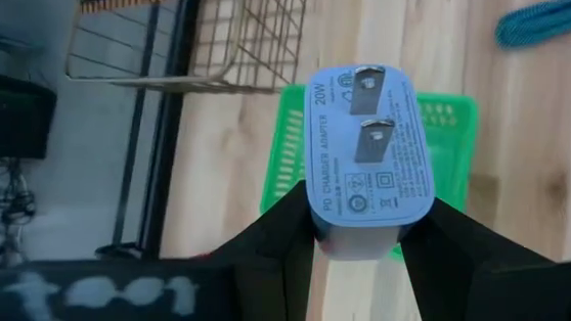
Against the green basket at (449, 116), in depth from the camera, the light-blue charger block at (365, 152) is closer.
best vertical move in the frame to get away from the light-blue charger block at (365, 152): down
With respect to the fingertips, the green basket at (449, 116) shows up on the right side of the frame.
